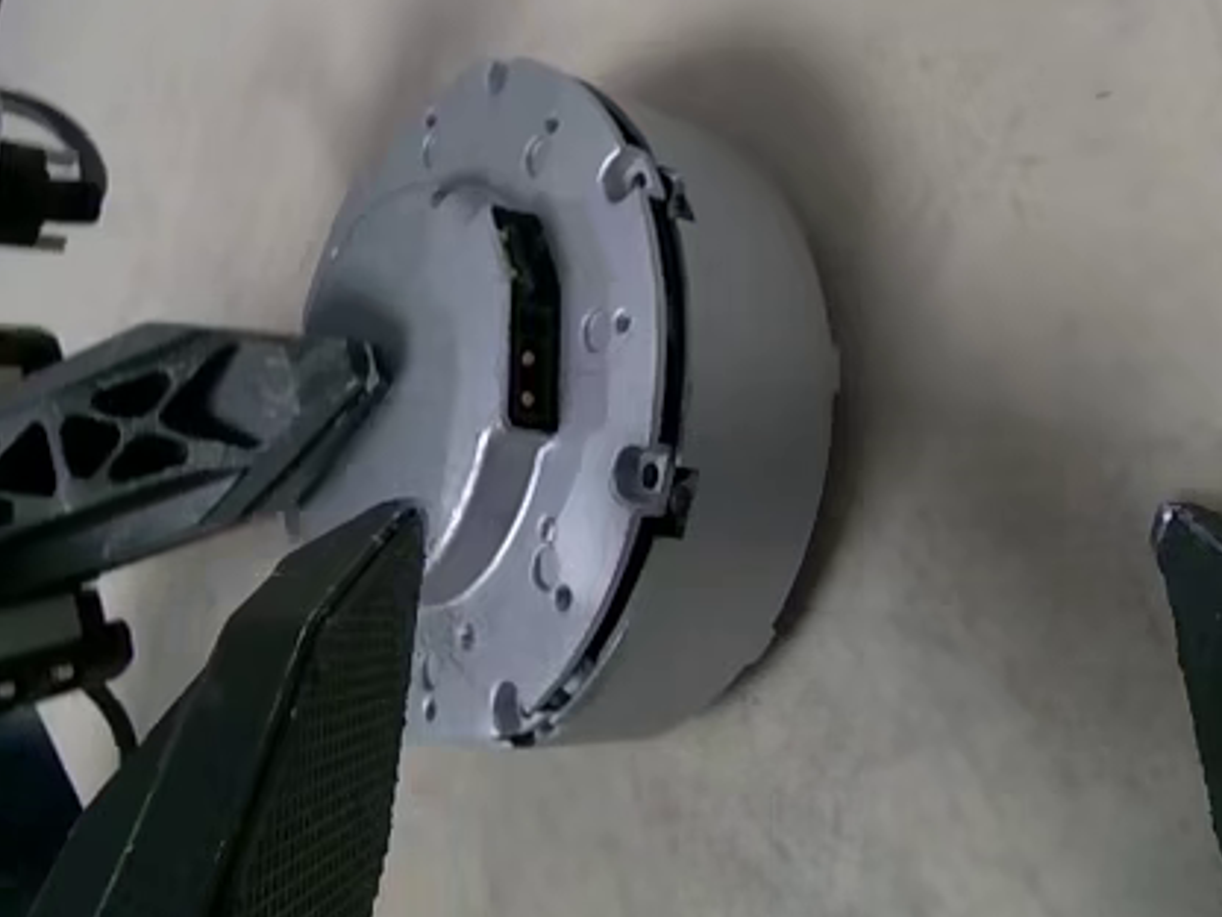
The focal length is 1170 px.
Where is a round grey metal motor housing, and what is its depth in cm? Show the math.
Location: (580, 283)
Edge pixels: (554, 740), (582, 83)
Apparent size = sqrt((582 - 554)**2 + (740 - 83)**2) = 658 px
Physical size ~ 7.3 cm
Depth = focal length * physical size / apparent size = 1170 * 7.3 / 658 = 13.0 cm
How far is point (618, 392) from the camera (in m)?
0.119
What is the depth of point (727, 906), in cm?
13.7
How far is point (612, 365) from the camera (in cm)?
12.1
